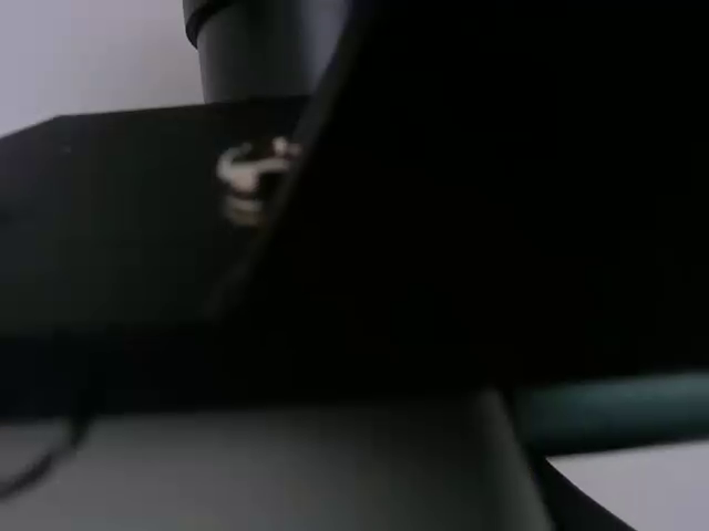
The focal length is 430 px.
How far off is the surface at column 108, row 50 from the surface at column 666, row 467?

10.0 inches.

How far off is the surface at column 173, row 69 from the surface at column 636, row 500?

8.8 inches.

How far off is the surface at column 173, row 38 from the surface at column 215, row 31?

4.6 inches.

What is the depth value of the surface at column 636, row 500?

5.2 inches.

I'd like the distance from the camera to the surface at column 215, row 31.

3.3 inches.

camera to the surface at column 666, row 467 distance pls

5.2 inches.

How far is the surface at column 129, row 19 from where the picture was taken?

7.0 inches.

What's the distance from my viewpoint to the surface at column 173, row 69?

6.8 inches.

